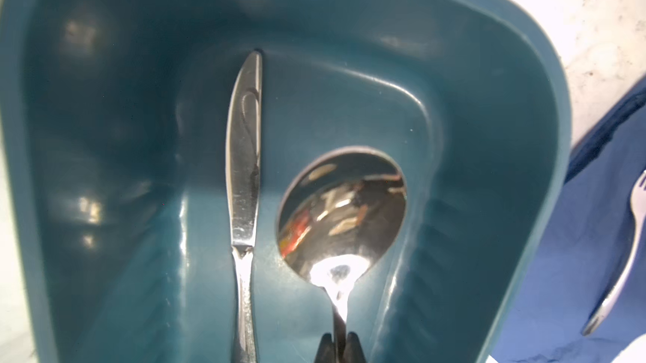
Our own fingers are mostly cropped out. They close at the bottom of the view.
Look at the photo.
Q1. Required end-effector translation to the knife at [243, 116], in centimetres?
A1. left by 4.8, up by 6.7, forward by 7.2

Q2. Forward gap along the gripper's axis between gripper tips and the navy napkin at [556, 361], in centimetres? Digits only.
A2. 7.9

Q3. Is the fork higher or lower than the gripper's aim point in the wrist camera, and by what distance, in centimetres?
A3. up by 0.4

Q4. In this wrist-cam shot, should you move up or down to point straight at the navy napkin?
A4. down

Q5. Determine the left-right offset of the navy napkin from the fingertips. Report lengths in centimetres.
A5. right by 19.3

Q6. fingertips to the fork, forward component along the approach axis only, in centimetres? Digits only.
A6. 10.5

Q7. am i left of the fork
Yes or no?
A7. yes

